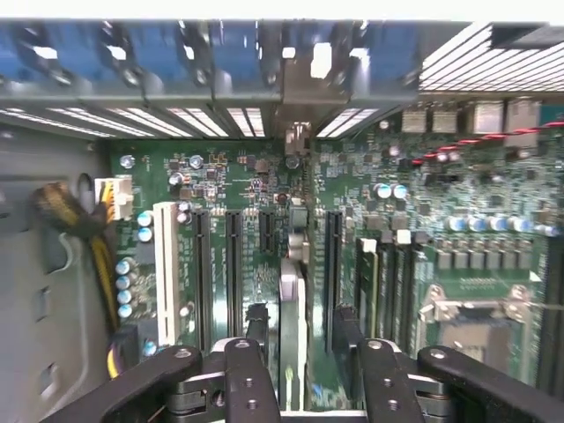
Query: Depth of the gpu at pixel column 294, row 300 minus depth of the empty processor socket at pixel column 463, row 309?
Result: approx. -0.066 m
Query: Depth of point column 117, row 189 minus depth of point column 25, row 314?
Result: approx. 0.041 m
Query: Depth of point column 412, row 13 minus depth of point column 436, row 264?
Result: approx. -0.156 m
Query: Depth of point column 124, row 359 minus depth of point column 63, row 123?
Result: approx. 0.057 m
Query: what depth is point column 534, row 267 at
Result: approx. 0.222 m
